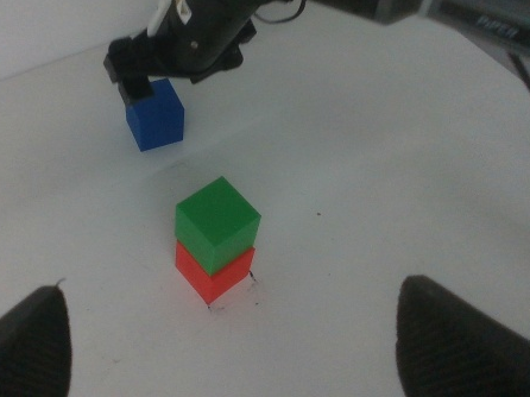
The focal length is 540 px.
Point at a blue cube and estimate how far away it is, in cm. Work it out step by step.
Location: (152, 113)
Opposite edges: (130, 128), (182, 104)
Size in the image = √((182 − 130)² + (128 − 104)²) = 57 px
True size ≈ 6.2 cm
Distance from the camera = focal length × true size ÷ size in the image = 540 × 6.2 ÷ 57 = 58.7 cm
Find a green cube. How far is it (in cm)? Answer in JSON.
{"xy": [216, 216], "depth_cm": 42.6}
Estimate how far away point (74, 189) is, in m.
0.56
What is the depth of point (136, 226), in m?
0.54
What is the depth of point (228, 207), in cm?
43.1
